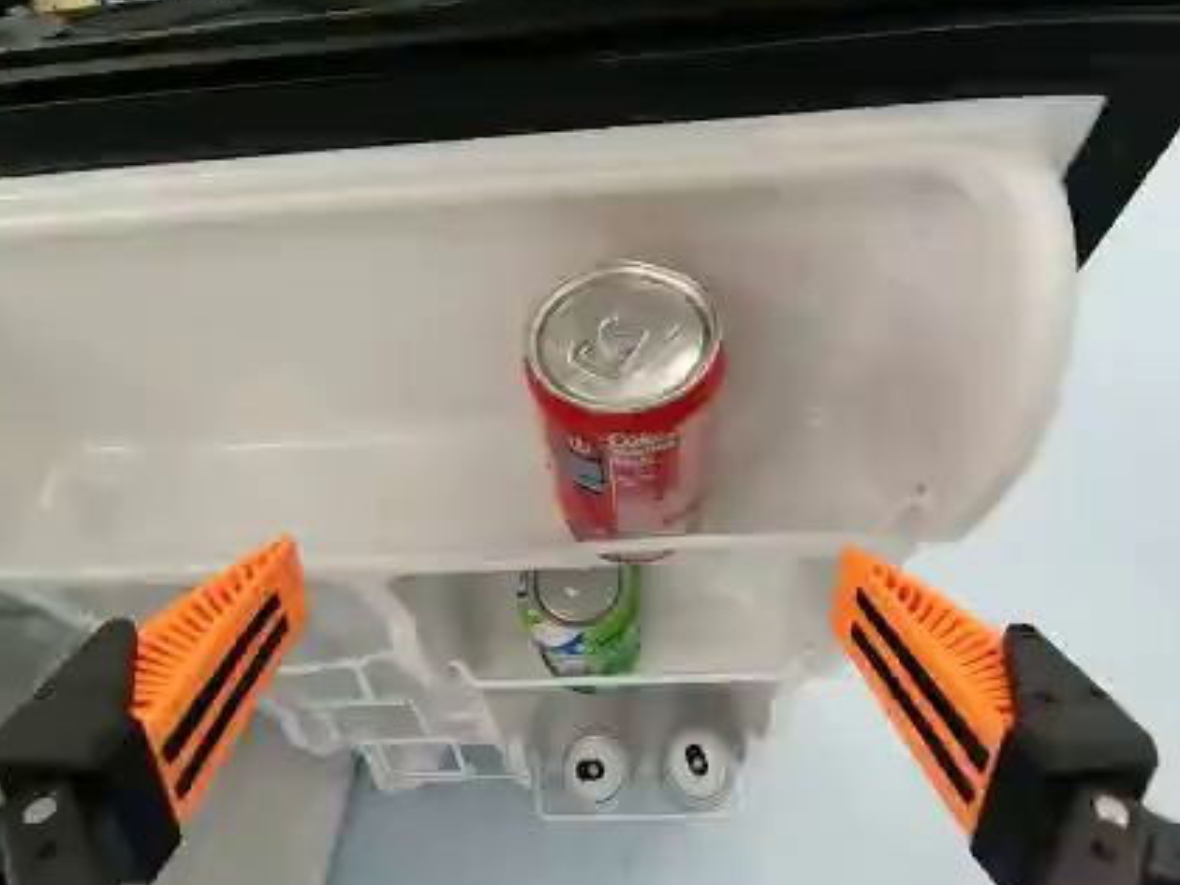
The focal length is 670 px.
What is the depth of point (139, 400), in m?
0.260
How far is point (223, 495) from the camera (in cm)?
27.1
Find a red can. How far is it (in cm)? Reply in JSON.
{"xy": [622, 344], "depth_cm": 18.1}
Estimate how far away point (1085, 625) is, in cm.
81.1
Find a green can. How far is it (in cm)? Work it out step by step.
Pixel: (580, 611)
Opposite edges: (526, 620), (639, 620)
Span in pixels = 639 − 526 = 113 px
Real span ≈ 5.7 cm
Depth = focal length × real span ÷ span in pixels = 670 × 5.7 ÷ 113 = 33.8 cm
